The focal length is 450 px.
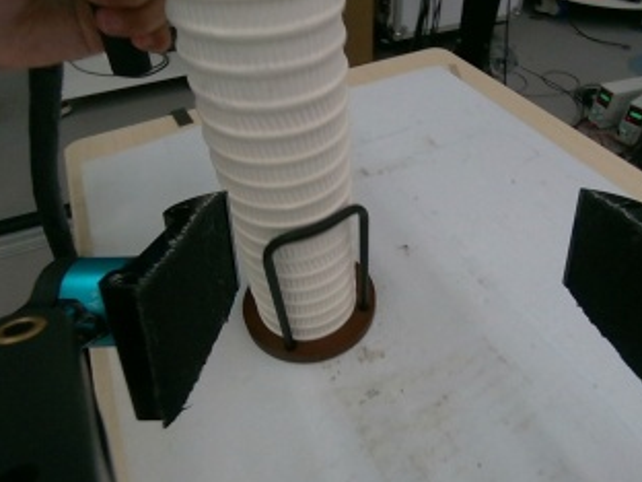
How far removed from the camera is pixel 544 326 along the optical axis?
33.9 centimetres

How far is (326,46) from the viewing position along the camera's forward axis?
0.640 feet

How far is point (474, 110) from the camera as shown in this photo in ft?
1.887

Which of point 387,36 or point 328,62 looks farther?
point 387,36

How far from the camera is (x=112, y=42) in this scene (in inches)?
10.73

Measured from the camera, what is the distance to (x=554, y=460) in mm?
271

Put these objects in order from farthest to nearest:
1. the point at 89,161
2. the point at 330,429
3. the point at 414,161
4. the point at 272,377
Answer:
1. the point at 89,161
2. the point at 414,161
3. the point at 272,377
4. the point at 330,429

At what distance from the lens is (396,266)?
0.396 meters

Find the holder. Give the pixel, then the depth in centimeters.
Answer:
[309, 334], 33.1 centimeters

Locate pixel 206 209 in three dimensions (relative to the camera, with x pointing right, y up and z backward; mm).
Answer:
(-24, 7, -97)

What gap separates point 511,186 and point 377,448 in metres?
0.309

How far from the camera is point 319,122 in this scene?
0.215 metres

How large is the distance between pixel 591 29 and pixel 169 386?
3047 millimetres

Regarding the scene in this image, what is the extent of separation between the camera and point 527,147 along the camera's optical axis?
0.509 metres

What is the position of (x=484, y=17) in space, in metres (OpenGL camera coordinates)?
(0.511, 0.698, -1.345)

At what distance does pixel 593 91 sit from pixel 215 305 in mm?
2219

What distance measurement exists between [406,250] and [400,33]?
1983 mm
